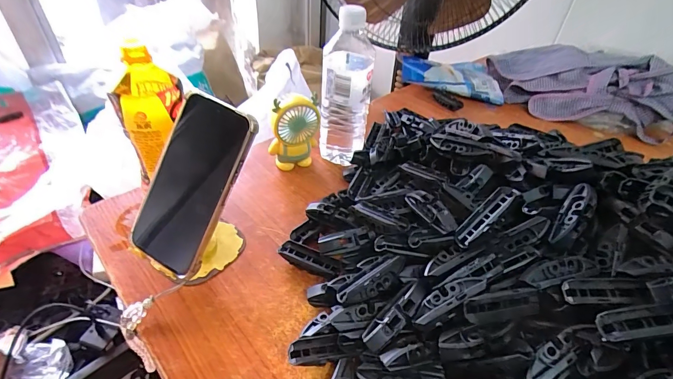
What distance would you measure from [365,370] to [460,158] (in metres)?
0.256

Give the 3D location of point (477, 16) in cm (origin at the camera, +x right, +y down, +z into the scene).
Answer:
(27.3, -33.3, 67.6)

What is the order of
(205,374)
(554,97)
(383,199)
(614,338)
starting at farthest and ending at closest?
1. (554,97)
2. (383,199)
3. (205,374)
4. (614,338)

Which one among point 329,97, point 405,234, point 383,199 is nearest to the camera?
point 405,234

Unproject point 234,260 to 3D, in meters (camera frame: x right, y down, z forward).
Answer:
(-0.112, 0.079, 0.391)

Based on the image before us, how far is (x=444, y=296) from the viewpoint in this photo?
303mm

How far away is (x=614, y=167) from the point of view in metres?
0.360

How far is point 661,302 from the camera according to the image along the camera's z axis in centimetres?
26.0

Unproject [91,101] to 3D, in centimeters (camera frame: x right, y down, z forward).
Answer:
(-61.1, -22.1, 89.9)

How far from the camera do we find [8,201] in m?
0.697

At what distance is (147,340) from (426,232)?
0.924 ft

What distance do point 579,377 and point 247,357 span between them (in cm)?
26.9

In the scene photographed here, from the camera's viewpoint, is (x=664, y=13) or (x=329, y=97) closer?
(x=329, y=97)

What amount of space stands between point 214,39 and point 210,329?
1.172m

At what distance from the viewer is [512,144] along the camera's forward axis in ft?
1.422

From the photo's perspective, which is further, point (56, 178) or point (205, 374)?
point (56, 178)

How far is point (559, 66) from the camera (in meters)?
0.735

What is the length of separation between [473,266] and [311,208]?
190 mm

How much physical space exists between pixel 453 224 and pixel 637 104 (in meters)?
0.606

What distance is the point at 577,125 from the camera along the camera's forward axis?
698mm

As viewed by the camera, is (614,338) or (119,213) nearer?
(614,338)

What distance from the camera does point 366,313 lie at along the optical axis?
12.25 inches

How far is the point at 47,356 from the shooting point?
58.1cm
